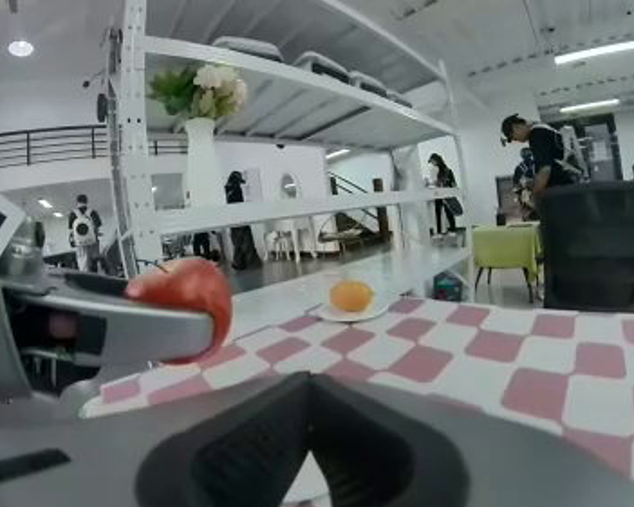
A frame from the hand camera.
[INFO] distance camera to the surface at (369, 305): 0.563 m.
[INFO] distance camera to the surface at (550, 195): 0.933 m.
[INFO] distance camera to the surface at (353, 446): 0.081 m.
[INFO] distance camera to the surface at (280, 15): 0.909 m.
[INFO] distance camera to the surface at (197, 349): 0.149 m.
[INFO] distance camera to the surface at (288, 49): 1.177 m.
